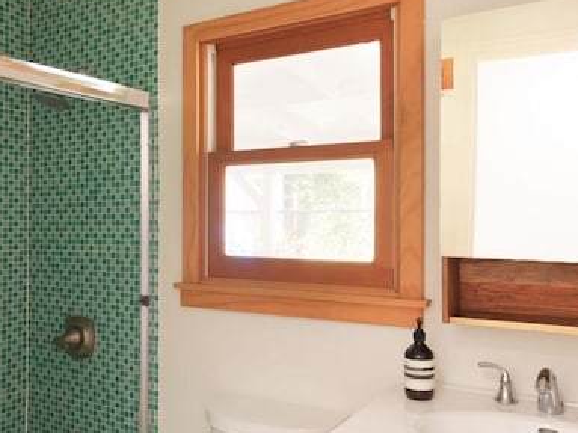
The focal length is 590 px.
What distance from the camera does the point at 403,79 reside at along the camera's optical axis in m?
1.68

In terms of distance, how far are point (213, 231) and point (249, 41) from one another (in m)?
0.68

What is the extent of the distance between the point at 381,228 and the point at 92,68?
1371mm

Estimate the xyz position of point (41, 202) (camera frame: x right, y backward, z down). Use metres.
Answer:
(-0.99, -2.30, -0.05)

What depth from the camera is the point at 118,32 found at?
7.46 feet

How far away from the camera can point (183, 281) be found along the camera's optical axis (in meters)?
2.09

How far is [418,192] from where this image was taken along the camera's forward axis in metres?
1.67

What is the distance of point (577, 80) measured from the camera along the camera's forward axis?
1372 millimetres

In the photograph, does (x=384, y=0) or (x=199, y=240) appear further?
(x=199, y=240)

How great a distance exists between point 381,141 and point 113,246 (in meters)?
1.07

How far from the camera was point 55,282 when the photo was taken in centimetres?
229

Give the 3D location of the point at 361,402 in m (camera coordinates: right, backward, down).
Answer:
(0.21, -1.75, 0.54)

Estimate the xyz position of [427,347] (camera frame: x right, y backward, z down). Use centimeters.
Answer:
(37, -159, 35)

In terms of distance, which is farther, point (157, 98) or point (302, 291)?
point (157, 98)

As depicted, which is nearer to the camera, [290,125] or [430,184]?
[430,184]

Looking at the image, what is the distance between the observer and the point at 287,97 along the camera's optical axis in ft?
6.44

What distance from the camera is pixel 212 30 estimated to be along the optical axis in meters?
2.03

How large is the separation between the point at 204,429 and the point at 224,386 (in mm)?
182

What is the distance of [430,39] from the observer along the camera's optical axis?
5.44 feet

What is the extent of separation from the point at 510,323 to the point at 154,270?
4.13 feet

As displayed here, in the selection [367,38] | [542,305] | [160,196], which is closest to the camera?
[542,305]

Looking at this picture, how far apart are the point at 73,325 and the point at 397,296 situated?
1.28 m

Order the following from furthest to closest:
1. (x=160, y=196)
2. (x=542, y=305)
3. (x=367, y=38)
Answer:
(x=160, y=196)
(x=367, y=38)
(x=542, y=305)
